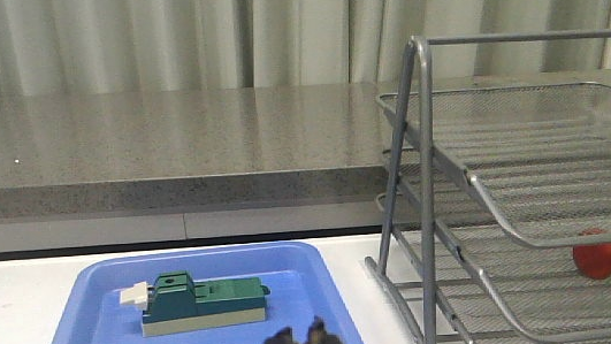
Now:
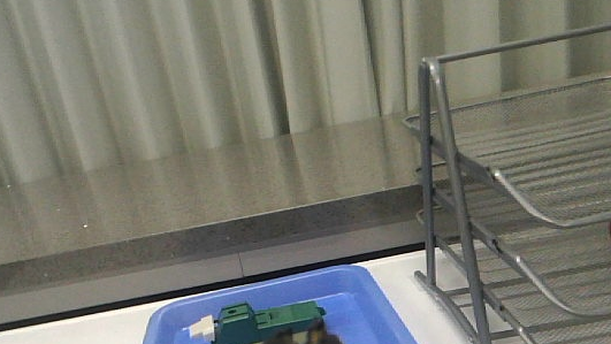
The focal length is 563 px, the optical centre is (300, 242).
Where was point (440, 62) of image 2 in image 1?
[429, 43]
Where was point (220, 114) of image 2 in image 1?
[180, 55]
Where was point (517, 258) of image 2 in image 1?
[479, 270]
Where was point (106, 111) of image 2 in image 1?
[54, 32]
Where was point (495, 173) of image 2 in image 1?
[471, 177]
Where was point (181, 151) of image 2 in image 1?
[134, 88]
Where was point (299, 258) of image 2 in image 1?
[248, 226]
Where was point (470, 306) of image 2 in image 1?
[417, 302]
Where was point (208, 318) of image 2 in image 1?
[143, 284]
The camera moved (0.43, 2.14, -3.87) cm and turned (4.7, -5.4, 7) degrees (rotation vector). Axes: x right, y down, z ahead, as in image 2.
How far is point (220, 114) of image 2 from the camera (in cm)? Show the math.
In image 1: (180, 55)
Lens distortion: small
Without the rotation = (180, 55) rotated by (-4.7, 5.4, -7) degrees = (218, 120)
Disparity in y = 120 - 114 = 6 px, too small to triangulate
Estimated depth ~ 127.0 cm
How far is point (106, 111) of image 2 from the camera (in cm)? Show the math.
In image 1: (54, 32)
Lens distortion: small
Without the rotation = (54, 32) rotated by (-4.7, 5.4, -7) degrees = (100, 116)
Disparity in x = 100 - 106 = -6 px, too small to triangulate
Estimated depth ~ 127.8 cm
